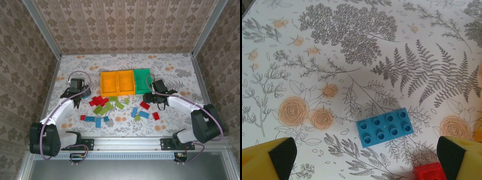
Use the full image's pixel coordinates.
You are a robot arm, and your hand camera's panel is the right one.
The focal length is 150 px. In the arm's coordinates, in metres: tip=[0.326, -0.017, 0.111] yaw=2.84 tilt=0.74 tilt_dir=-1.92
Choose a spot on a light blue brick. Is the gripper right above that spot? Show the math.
Light blue brick: pixel (384, 127)
Spot straight below the gripper: (363, 139)
Gap right in the picture ≈ 0.026 m
Gap up in the picture ≈ 0.012 m
Picture right, in the arm's axes = (cos(yaw), sin(yaw)) = (cos(2.84), sin(2.84)) = (-0.955, 0.297)
Picture up, in the arm's axes = (-sin(yaw), cos(yaw)) = (-0.297, -0.955)
Move = gap right · picture right + gap up · picture up = 0.026 · (-0.955, 0.297) + 0.012 · (-0.297, -0.955) = (-0.028, -0.004) m
Goal = tip + move = (0.326, -0.017) + (-0.028, -0.004) = (0.298, -0.021) m
Distance to move = √((-0.028)² + (-0.004)²) = 0.028 m
Lined up (within 0.02 m)? 0.028 ≥ 0.02, so no
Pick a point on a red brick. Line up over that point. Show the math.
Red brick: pixel (429, 172)
Spot straight below the gripper: (363, 139)
Gap right in the picture ≈ 0.073 m
Gap up in the picture ≈ -0.037 m
Picture right, in the arm's axes = (cos(yaw), sin(yaw)) = (cos(2.84), sin(2.84)) = (-0.955, 0.297)
Picture up, in the arm's axes = (-sin(yaw), cos(yaw)) = (-0.297, -0.955)
Move = gap right · picture right + gap up · picture up = 0.073 · (-0.955, 0.297) + (-0.037) · (-0.297, -0.955) = (-0.059, 0.057) m
Goal = tip + move = (0.326, -0.017) + (-0.059, 0.057) = (0.267, 0.040) m
Distance to move = √((-0.059)² + 0.057²) = 0.082 m
Already lined up (within 0.02 m)? 0.082 ≥ 0.02, so no
